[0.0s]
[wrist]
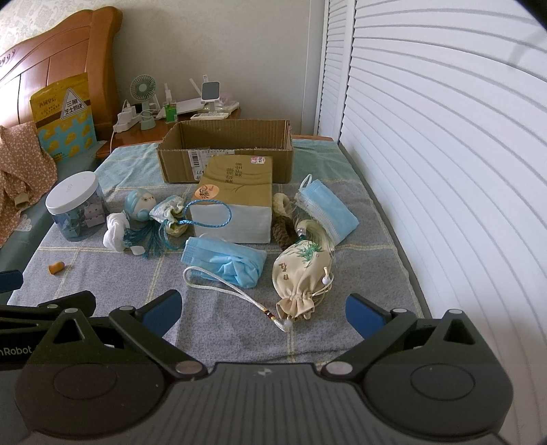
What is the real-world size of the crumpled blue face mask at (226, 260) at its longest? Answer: 3.4 inches
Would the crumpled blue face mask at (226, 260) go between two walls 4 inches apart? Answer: Yes
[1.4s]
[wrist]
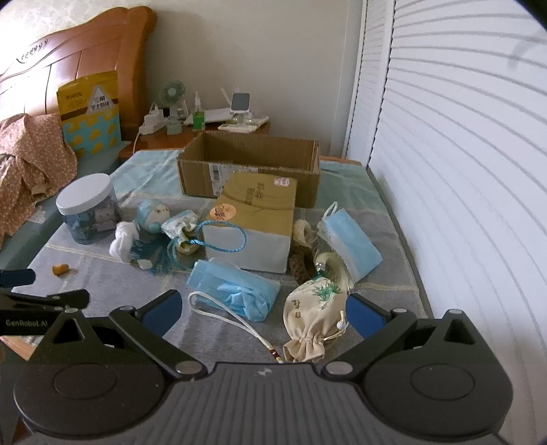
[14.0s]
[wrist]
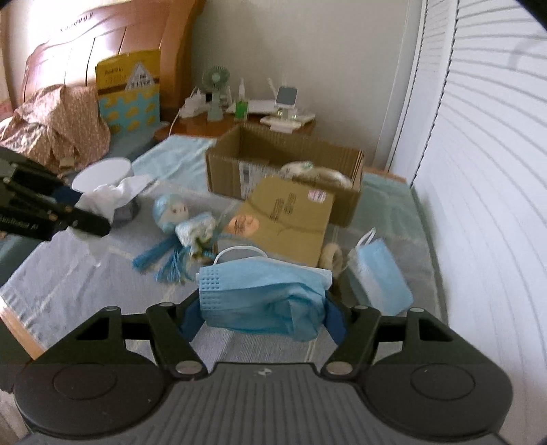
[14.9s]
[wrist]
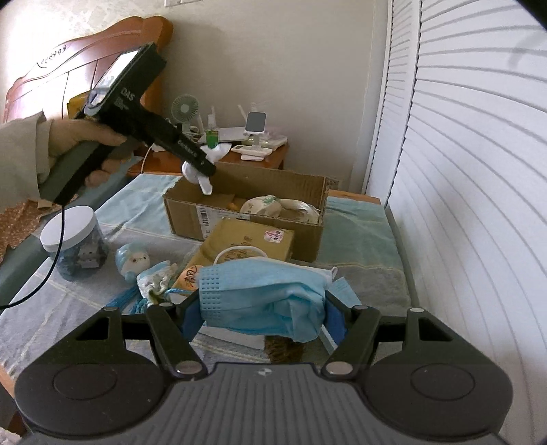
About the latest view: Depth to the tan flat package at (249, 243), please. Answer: 10.9 inches
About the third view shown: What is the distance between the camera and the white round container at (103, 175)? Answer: 11.9 inches
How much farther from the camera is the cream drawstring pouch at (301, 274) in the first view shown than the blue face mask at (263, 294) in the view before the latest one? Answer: 5.2 inches
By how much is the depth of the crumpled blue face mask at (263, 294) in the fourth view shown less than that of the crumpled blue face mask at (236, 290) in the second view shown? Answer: 4.8 inches
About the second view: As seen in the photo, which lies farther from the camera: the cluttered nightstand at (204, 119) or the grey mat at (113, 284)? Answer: The cluttered nightstand
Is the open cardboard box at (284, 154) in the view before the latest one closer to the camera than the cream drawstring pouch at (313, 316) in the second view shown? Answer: No
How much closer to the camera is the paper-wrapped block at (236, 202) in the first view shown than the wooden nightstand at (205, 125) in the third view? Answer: 20.5 inches
